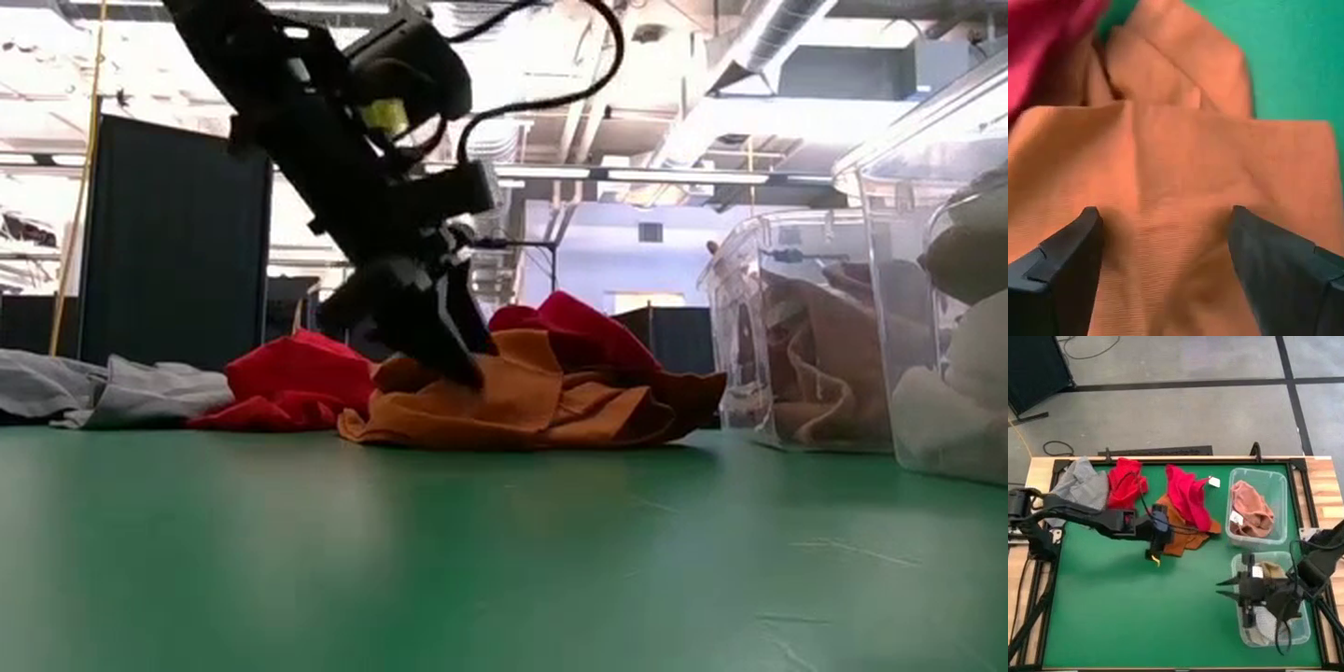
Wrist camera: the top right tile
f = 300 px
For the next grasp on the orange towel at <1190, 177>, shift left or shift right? Going by the photo, right.
